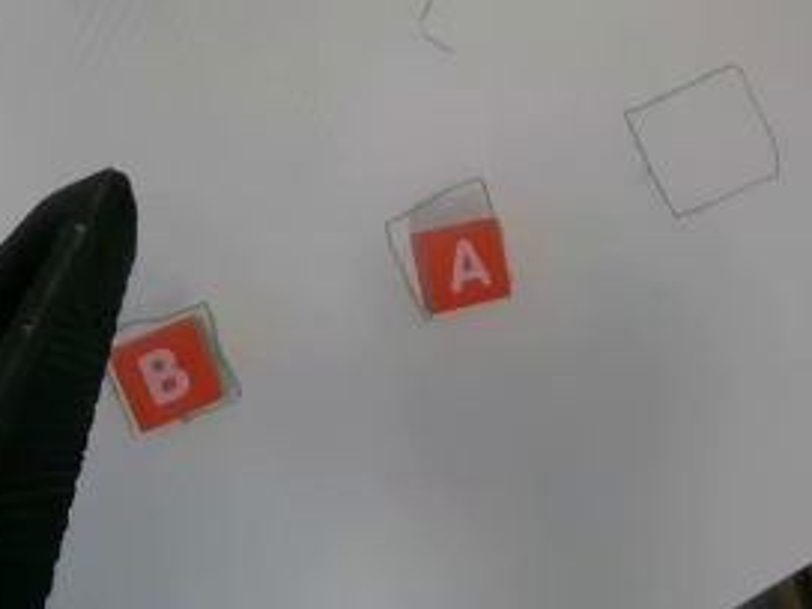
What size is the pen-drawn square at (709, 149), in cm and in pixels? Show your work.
Real span ≈ 4.9 cm
Edge pixels: (680, 87), (731, 195)
Span in the image = sqrt((731 - 680)^2 + (195 - 87)^2) = 119 px
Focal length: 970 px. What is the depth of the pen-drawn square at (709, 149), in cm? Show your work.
Distance from the camera = focal length * real span / span in the image = 970 * 4.9 / 119 = 39.9 cm
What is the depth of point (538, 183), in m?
0.37
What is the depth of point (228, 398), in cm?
33.9
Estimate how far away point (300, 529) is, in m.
0.35
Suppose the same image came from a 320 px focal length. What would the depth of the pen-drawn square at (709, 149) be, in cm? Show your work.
Distance from the camera = focal length * real span / span in the image = 320 * 4.9 / 119 = 13.2 cm
